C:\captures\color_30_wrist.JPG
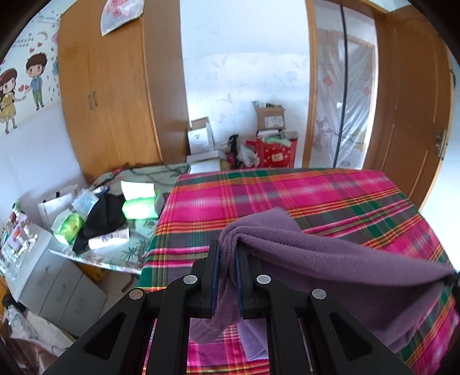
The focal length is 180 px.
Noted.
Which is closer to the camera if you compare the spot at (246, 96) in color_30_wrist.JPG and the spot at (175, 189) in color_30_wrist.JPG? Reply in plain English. Of the two, the spot at (246, 96) in color_30_wrist.JPG and the spot at (175, 189) in color_30_wrist.JPG, the one nearest the camera is the spot at (175, 189) in color_30_wrist.JPG.
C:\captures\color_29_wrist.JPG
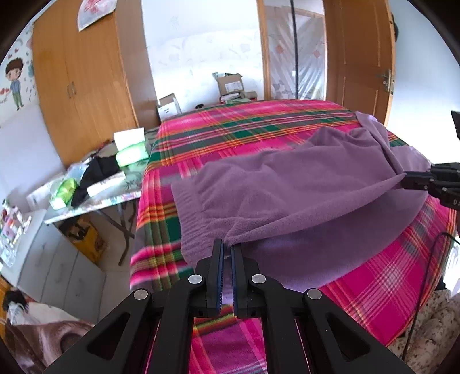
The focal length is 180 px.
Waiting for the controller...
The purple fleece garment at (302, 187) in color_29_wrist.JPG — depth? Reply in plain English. The estimated depth of the purple fleece garment at (302, 187) in color_29_wrist.JPG from the camera is 206 mm.
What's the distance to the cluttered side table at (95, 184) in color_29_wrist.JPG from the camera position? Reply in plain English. Seen from the camera, the cluttered side table at (95, 184) in color_29_wrist.JPG lies at a depth of 477 mm.
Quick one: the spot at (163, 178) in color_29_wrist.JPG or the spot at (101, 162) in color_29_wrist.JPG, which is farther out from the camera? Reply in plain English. Ranking the spot at (101, 162) in color_29_wrist.JPG and the spot at (163, 178) in color_29_wrist.JPG by depth, the farther comes out as the spot at (101, 162) in color_29_wrist.JPG.
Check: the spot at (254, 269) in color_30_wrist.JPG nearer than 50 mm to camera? no
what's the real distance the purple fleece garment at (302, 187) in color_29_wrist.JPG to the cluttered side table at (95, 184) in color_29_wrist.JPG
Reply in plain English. The segment joining the purple fleece garment at (302, 187) in color_29_wrist.JPG and the cluttered side table at (95, 184) in color_29_wrist.JPG has a length of 612 mm.
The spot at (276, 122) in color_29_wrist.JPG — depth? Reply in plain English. The range from the camera to the spot at (276, 122) in color_29_wrist.JPG is 422 mm.
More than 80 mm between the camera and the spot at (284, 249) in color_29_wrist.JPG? yes
